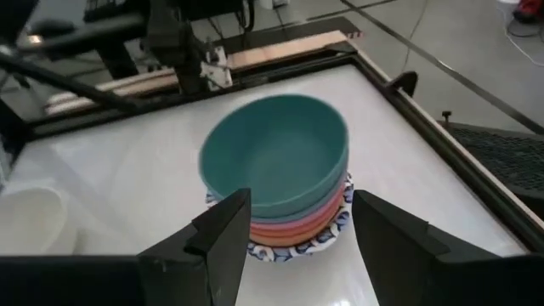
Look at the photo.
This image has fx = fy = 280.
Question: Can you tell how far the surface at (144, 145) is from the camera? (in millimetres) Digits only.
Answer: 532

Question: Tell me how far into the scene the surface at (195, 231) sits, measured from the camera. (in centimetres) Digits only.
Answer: 6.9

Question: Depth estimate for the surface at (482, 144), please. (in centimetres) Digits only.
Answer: 78.9

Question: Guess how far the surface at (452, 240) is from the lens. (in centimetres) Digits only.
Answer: 6.6

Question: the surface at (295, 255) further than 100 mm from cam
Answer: yep

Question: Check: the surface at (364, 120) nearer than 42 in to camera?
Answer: yep

